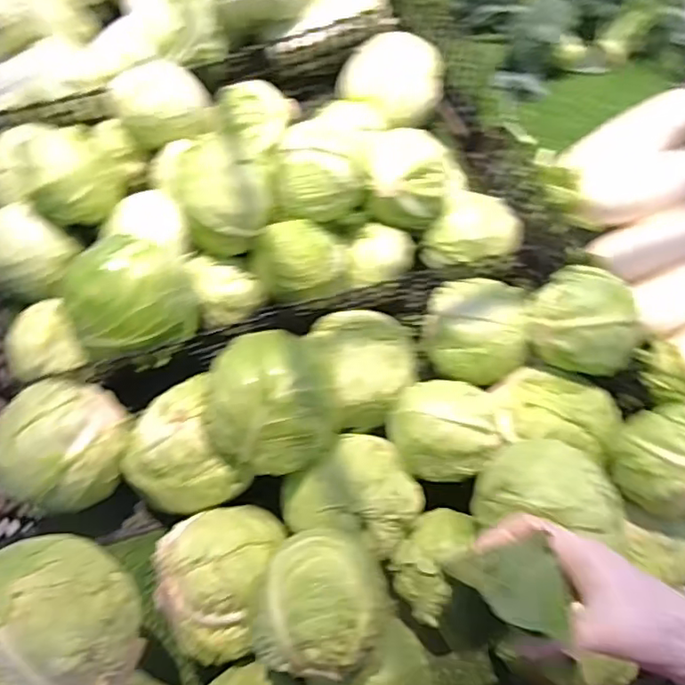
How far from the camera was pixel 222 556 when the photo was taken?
558mm

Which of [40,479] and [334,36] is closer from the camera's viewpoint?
[40,479]

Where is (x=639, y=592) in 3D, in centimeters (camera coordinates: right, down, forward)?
(17.4, 14.8, 34.0)

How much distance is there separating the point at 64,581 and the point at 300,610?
0.193 m

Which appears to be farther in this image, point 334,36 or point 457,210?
point 334,36

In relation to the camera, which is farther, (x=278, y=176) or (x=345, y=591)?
(x=278, y=176)

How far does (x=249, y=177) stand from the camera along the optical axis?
2.276ft

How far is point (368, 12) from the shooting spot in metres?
0.920

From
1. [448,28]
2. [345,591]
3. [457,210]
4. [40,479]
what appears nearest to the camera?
[345,591]

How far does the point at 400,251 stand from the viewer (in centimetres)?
76.1

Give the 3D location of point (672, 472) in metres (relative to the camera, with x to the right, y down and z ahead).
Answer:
(0.308, 0.123, 0.546)

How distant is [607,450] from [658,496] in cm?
7.0

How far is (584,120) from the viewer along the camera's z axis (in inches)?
35.83

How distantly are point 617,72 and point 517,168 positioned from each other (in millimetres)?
314

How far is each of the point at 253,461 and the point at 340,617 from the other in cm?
17.8

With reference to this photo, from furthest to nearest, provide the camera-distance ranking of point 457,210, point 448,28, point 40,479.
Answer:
point 448,28
point 457,210
point 40,479

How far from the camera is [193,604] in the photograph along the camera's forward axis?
545mm

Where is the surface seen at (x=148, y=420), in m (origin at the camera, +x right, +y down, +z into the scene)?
(-0.224, 0.090, 0.650)

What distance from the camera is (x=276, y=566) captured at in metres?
0.493

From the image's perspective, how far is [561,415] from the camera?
623 millimetres

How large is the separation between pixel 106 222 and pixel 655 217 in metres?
0.732

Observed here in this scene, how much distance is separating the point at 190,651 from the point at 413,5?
0.967 metres

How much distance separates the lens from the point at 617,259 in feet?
2.492
